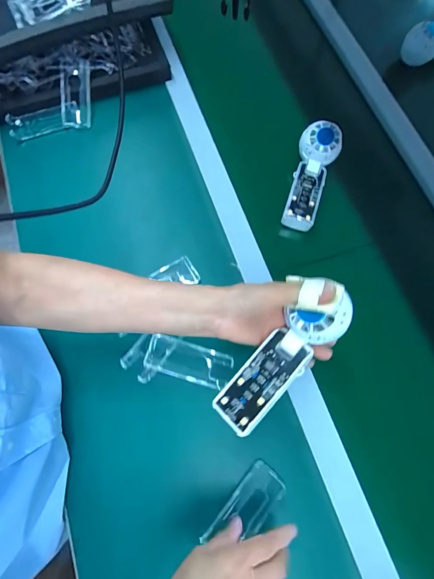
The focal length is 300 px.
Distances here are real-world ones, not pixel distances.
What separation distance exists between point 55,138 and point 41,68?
11.6cm

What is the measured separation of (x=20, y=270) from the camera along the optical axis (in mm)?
265

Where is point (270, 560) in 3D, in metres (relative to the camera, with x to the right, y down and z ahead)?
(0.050, 0.256, 0.279)

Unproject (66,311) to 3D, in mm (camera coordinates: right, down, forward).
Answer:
(-140, 20, 275)

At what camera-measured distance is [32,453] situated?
10.59 inches

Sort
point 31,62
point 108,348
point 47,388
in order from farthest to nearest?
point 31,62
point 108,348
point 47,388

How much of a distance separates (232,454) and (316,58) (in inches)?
42.36

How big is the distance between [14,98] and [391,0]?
32.13 inches

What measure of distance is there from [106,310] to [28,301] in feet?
0.220

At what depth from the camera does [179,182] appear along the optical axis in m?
0.504

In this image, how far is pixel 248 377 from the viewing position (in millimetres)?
301

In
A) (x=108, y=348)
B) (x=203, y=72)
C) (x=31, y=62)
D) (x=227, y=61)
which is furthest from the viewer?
(x=203, y=72)

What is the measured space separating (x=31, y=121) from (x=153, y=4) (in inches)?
10.74

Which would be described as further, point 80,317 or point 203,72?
point 203,72

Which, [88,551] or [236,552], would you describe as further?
[88,551]

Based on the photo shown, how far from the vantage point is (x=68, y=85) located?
50.0cm

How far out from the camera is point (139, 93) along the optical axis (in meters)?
0.516

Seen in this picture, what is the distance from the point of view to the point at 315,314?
27.0 centimetres

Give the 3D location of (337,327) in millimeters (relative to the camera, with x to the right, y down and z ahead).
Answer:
(111, 34, 271)

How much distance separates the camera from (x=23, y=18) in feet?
1.520

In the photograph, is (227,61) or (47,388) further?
(227,61)

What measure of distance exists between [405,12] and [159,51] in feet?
1.825

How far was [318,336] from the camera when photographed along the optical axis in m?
0.277
